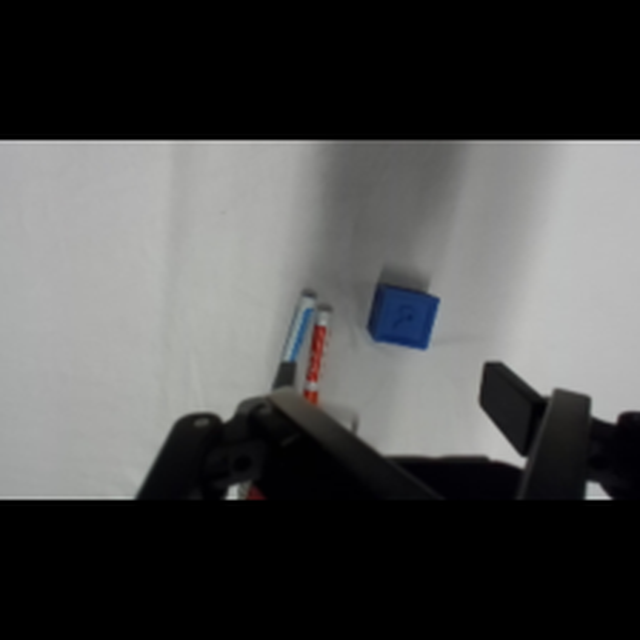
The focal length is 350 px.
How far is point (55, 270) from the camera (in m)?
0.381
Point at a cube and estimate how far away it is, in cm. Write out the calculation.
Location: (398, 315)
Opposite edges: (396, 343), (409, 290)
Apparent size = √((409 − 396)² + (343 − 290)²) = 55 px
True size ≈ 5.3 cm
Distance = focal length × true size / apparent size = 350 × 5.3 / 55 = 33.7 cm
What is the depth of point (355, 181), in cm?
36.3
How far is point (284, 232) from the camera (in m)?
0.372
